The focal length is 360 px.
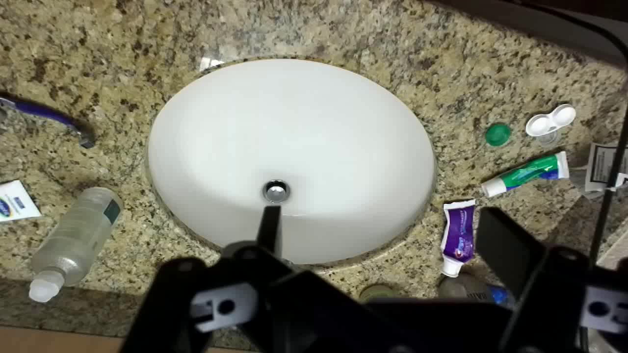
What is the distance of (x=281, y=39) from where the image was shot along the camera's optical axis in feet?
1.38

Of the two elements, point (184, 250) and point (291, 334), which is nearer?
point (291, 334)

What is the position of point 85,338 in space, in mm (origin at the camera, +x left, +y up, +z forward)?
(366, -256, 577)

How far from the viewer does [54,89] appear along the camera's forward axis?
17.16 inches

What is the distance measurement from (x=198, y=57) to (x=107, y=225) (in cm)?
26.2

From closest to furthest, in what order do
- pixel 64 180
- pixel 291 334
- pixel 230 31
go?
pixel 291 334
pixel 230 31
pixel 64 180

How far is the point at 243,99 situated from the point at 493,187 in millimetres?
373

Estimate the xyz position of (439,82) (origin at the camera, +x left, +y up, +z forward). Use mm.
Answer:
(-158, 122, 454)

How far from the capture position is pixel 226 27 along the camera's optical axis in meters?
0.41

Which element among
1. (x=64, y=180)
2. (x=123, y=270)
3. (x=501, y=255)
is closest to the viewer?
(x=501, y=255)

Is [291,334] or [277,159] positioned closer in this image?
[291,334]

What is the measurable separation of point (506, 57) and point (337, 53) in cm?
20.7

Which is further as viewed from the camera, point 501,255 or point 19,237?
point 19,237

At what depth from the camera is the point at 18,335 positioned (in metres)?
0.56

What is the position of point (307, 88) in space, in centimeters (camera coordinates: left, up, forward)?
(0.9, 11.3, 45.4)

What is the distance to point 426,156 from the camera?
49.9 cm

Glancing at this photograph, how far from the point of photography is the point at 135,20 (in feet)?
1.31

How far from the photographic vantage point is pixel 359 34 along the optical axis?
0.42 meters

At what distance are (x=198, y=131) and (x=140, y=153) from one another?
86 mm

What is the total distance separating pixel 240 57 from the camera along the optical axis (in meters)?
0.43

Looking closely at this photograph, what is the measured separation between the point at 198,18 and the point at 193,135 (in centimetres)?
14.8

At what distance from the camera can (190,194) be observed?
529 mm

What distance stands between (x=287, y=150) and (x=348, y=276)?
0.839 feet
